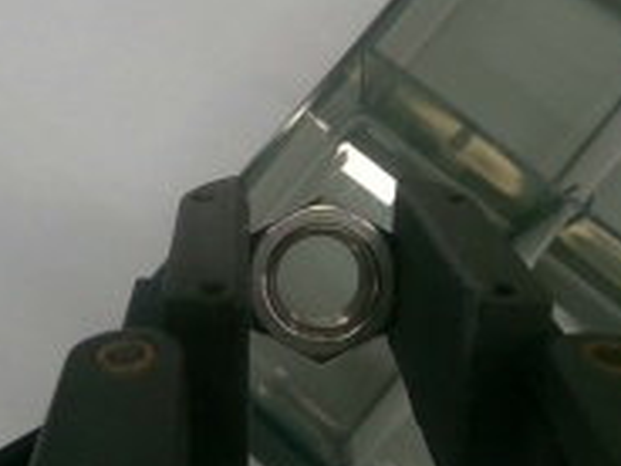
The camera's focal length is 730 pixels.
What distance is the spot at pixel x=453, y=62 from the camera at? (Unit: metres) A rough figure will do. -> 0.18 meters
What distance is the spot at pixel x=410, y=433 from the camera at? (Unit: metres) A rough figure will do. -> 0.17 meters
What distance is the spot at pixel x=518, y=305 from the camera at? (Unit: metres) A rough figure will do. -> 0.08 meters
What distance is the spot at pixel x=342, y=180 from the camera at? (Unit: metres) A rough figure will do. -> 0.18 meters
What distance is the spot at pixel x=420, y=38 from the camera at? (Unit: metres) A rough figure will do. -> 0.18 meters
What distance is the spot at pixel x=305, y=62 from the camera at? (Unit: metres) A rough figure will do. -> 0.18 meters
